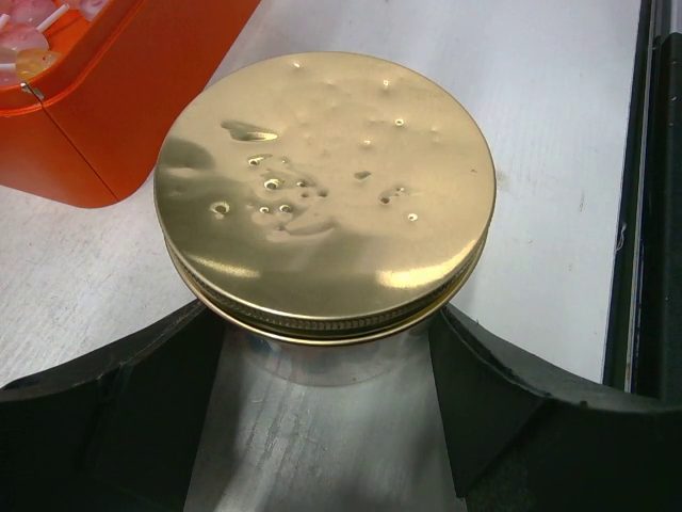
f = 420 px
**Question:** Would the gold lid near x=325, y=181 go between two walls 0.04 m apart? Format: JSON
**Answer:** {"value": false}

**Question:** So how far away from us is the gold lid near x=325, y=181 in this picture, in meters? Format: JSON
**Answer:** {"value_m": 0.10}

